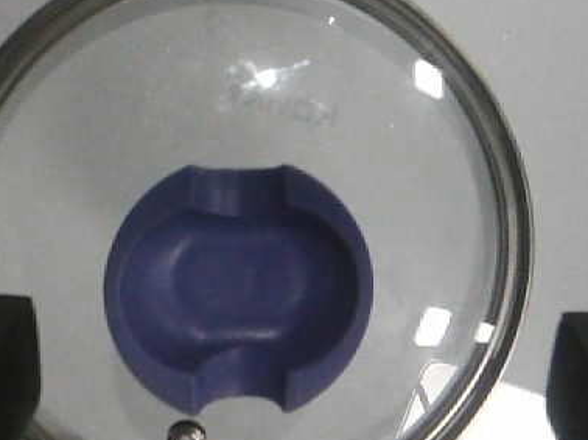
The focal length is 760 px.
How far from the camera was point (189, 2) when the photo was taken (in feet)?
0.729

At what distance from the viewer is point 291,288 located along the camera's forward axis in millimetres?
182

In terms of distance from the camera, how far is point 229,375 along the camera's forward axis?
17.8cm

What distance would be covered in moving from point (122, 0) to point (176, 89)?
0.098ft

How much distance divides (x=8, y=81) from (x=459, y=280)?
0.483ft

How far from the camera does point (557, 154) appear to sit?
0.773 feet

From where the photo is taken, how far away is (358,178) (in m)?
0.232

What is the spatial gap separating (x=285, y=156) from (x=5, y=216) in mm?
84

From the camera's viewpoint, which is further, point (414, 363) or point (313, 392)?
point (414, 363)

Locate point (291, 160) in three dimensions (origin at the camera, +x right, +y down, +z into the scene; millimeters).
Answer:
(-1, -18, 229)

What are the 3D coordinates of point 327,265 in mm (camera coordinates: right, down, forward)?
(8, 11, 181)

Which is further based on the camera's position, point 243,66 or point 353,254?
point 243,66

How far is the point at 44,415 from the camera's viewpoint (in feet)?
0.759

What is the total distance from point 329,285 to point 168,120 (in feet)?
0.257

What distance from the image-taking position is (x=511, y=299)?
23.5cm

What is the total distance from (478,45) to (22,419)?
0.180 metres

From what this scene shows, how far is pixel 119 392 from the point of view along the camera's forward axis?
23.4cm

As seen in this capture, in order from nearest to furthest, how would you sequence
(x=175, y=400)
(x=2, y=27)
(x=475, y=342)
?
1. (x=175, y=400)
2. (x=2, y=27)
3. (x=475, y=342)

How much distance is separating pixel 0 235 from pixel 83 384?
5.1 cm

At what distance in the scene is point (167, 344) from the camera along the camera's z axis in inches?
6.91

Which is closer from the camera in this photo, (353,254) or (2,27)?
(353,254)

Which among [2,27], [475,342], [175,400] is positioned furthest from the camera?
[475,342]

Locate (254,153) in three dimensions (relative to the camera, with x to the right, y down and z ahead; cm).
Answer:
(-1.2, -2.0, 22.8)
